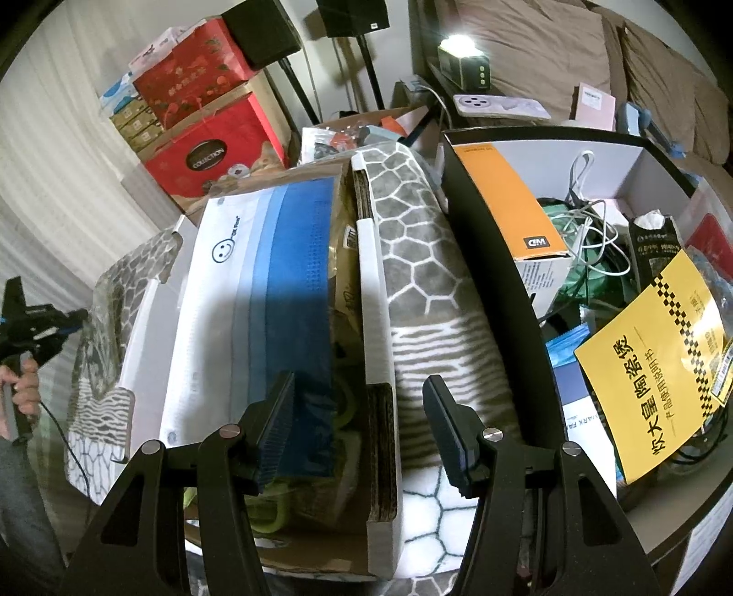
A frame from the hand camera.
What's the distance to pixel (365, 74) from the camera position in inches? Approximately 30.3 inches.
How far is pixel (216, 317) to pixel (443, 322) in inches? Looks like 5.4 inches.
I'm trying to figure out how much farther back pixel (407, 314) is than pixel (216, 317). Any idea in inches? Pixel (407, 314) sits 1.7 inches further back.
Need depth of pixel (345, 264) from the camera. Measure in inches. That's 5.8 inches.
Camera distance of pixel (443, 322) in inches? About 6.9 inches.
